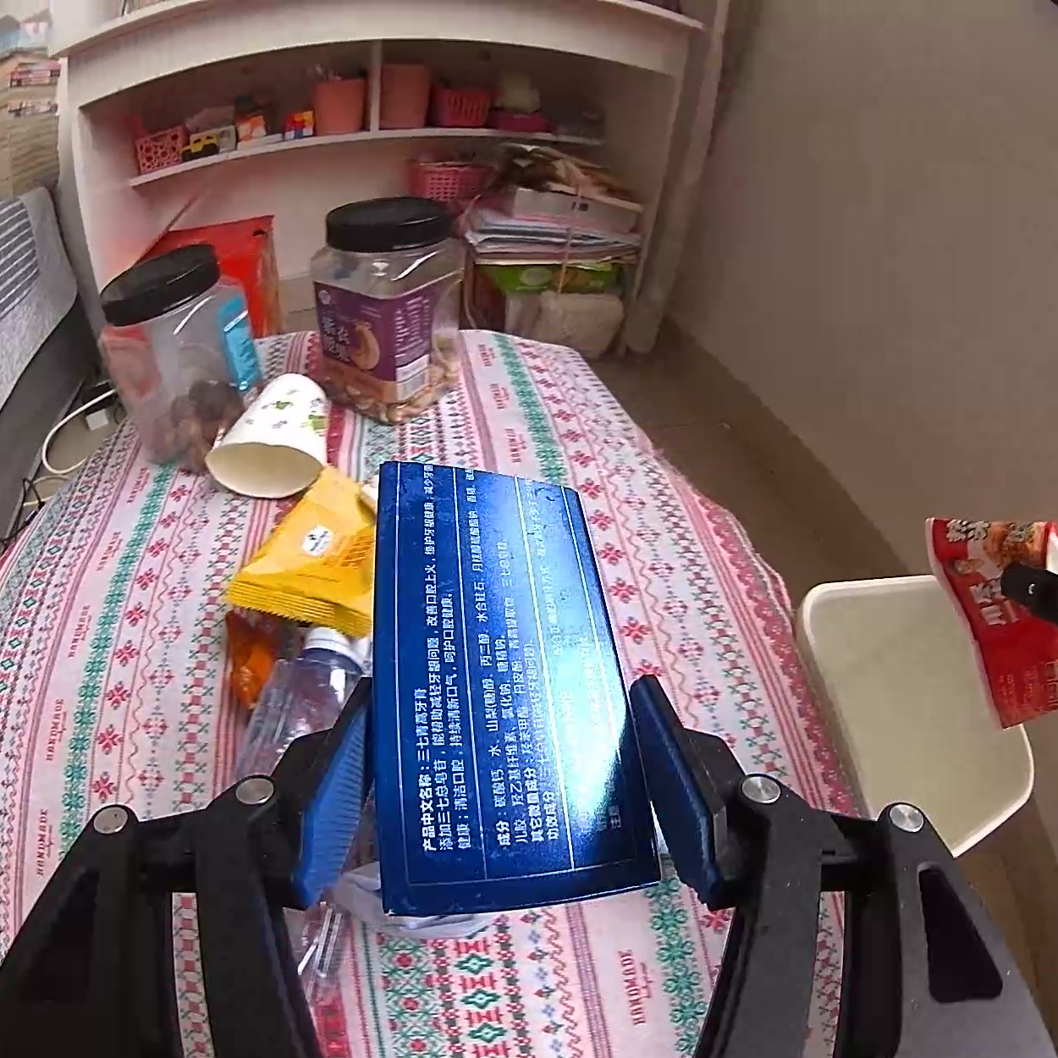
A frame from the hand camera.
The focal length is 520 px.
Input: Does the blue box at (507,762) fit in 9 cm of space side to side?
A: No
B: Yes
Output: B: Yes
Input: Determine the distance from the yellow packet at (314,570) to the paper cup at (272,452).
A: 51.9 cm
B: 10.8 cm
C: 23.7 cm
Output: B: 10.8 cm
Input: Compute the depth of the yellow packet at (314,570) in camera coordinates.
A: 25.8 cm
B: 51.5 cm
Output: A: 25.8 cm
